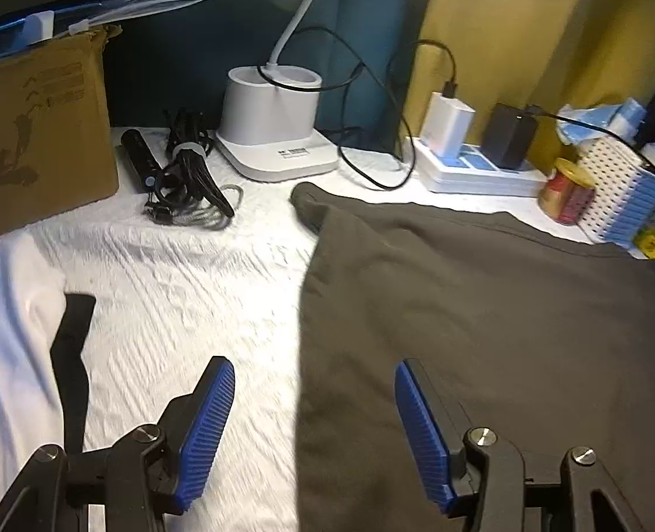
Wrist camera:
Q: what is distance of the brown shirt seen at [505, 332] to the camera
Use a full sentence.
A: The brown shirt seen at [505, 332] lies at roughly 0.216m from the camera.
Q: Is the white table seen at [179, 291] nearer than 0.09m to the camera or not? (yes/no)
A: no
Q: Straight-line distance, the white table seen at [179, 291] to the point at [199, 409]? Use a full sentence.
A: The straight-line distance between the white table seen at [179, 291] and the point at [199, 409] is 0.120m.
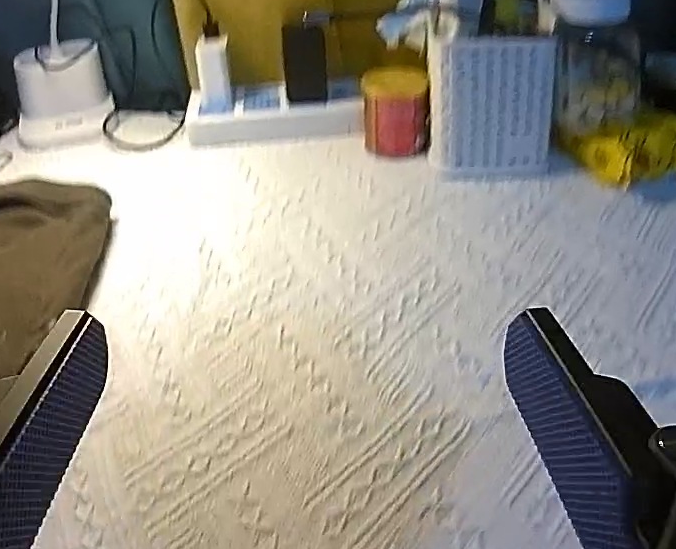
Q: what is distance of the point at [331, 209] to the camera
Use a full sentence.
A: The point at [331, 209] lies at roughly 0.459m from the camera.
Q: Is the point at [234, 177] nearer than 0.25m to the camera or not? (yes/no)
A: no
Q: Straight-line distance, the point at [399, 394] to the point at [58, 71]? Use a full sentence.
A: The straight-line distance between the point at [399, 394] and the point at [58, 71] is 0.456m.
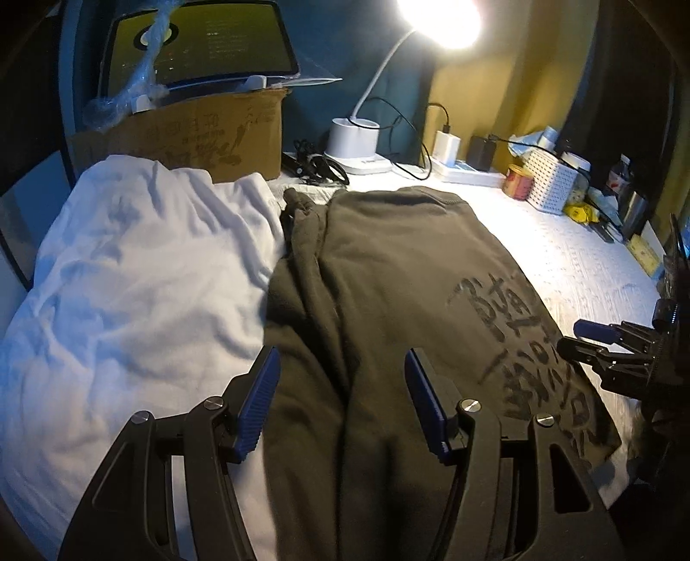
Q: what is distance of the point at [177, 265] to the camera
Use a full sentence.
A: The point at [177, 265] lies at roughly 0.168m from the camera.
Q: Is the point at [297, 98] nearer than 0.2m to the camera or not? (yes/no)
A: no
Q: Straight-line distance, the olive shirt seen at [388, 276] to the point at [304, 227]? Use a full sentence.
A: The straight-line distance between the olive shirt seen at [388, 276] and the point at [304, 227] is 0.075m.
